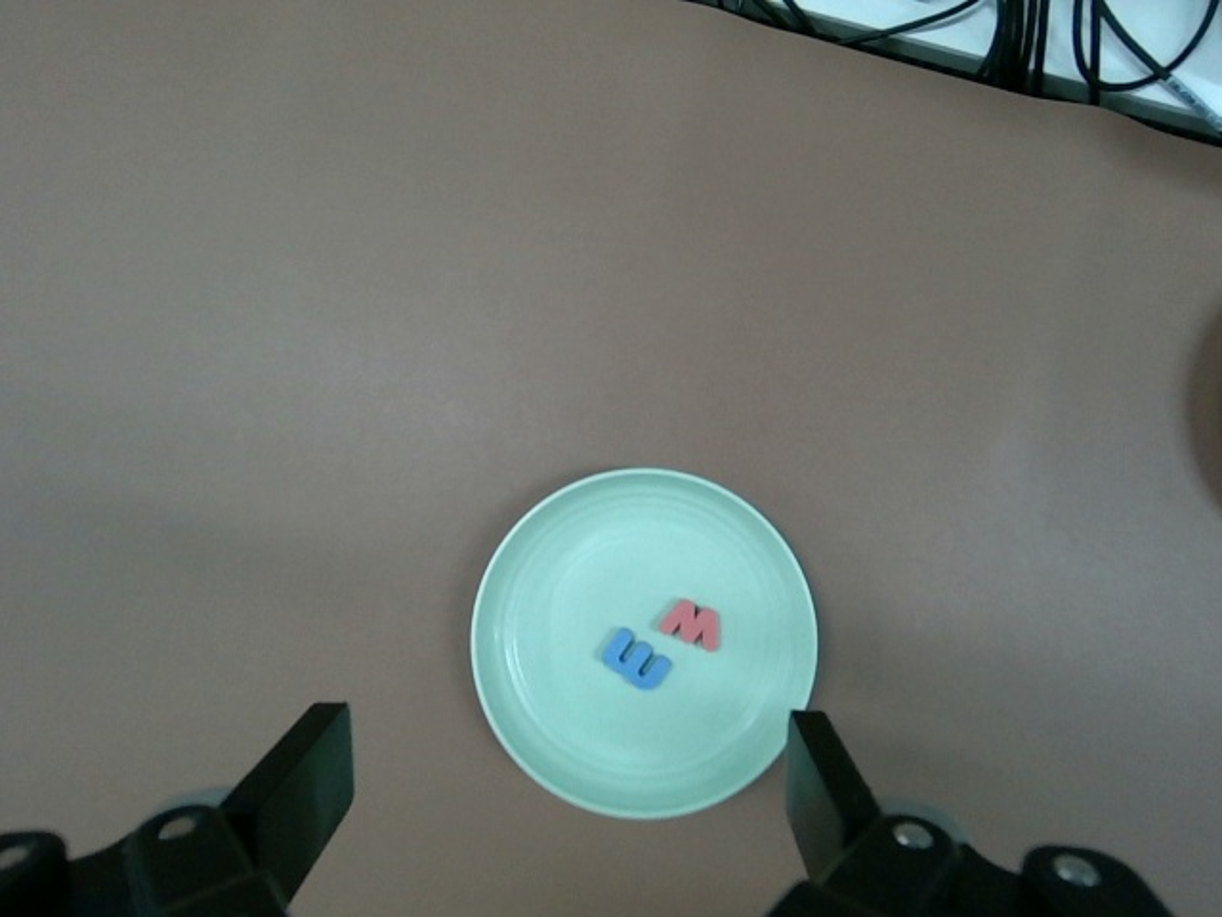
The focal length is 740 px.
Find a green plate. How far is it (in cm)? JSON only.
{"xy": [621, 545], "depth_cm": 45.0}
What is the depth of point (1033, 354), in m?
0.46
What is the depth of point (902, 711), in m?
0.45
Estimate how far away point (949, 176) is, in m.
0.47
